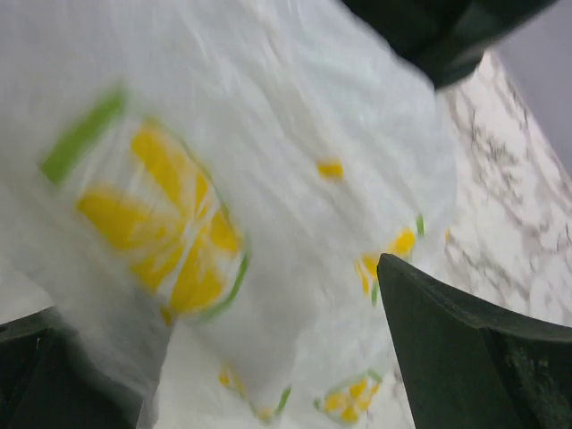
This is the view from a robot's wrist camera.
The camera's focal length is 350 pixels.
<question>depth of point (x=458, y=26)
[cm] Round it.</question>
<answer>Depth: 24 cm.</answer>
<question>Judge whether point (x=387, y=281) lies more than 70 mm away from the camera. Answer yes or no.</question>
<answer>yes</answer>
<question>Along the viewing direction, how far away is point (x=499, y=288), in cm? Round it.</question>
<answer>The depth is 44 cm.</answer>
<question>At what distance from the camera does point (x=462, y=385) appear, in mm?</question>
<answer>I'd estimate 80 mm.</answer>
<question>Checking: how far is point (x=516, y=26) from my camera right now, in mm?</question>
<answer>Depth: 238 mm.</answer>
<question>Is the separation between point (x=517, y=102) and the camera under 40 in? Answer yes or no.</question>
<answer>yes</answer>
